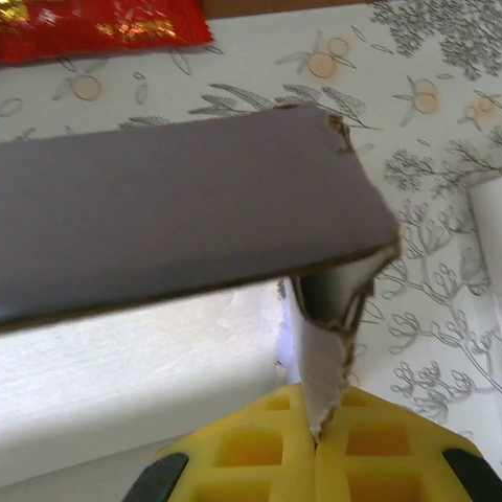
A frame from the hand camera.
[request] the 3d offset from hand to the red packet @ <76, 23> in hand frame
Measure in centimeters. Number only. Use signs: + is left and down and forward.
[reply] +7.8, -8.3, +8.5
